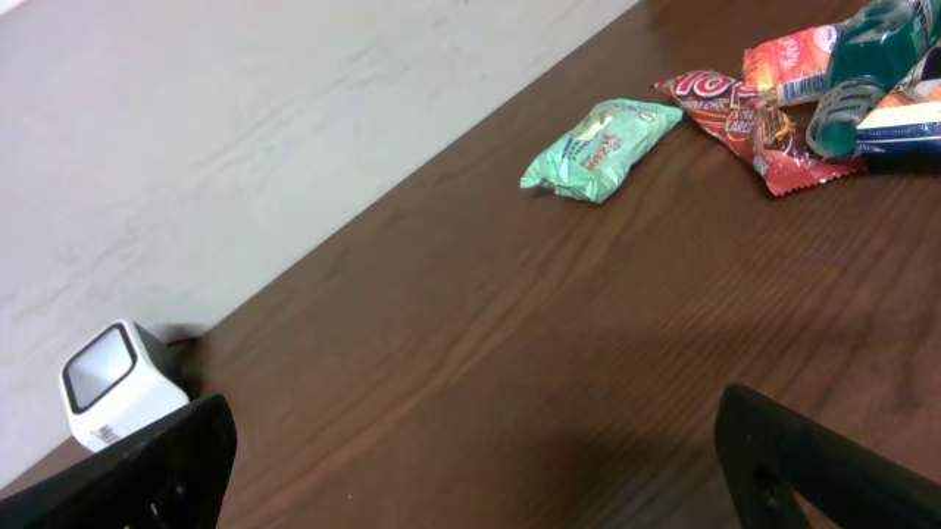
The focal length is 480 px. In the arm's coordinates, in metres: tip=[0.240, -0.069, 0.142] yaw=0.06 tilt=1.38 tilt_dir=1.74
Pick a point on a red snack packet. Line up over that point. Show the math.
Red snack packet: at (750, 125)
Where the gripper would land: below the image
Gap right in the image ≈ 0.153 m
Gap up in the image ≈ 0.269 m
Image right, in the arm's axes = (cos(yaw), sin(yaw)) = (cos(0.06), sin(0.06)) = (0.998, 0.060)
Image up, in the arm's axes = (-sin(yaw), cos(yaw)) = (-0.060, 0.998)
Move = gap right · image right + gap up · image up = 0.153 · (0.998, 0.060) + 0.269 · (-0.060, 0.998) = (0.137, 0.278) m
New position = tip + move = (0.240, -0.069) + (0.137, 0.278) = (0.377, 0.209) m
Length of the move = √(0.137² + 0.278²) = 0.310 m
Lined up before the move (within 0.02 m)? 0.310 ≥ 0.02, so no
